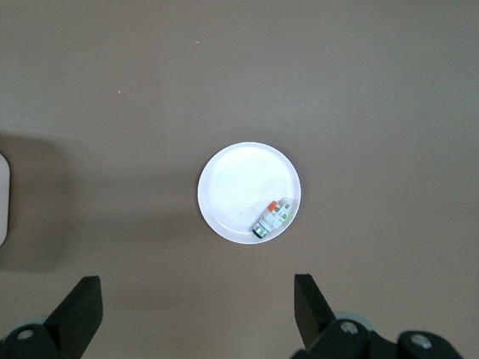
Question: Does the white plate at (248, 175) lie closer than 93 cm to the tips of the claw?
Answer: Yes.

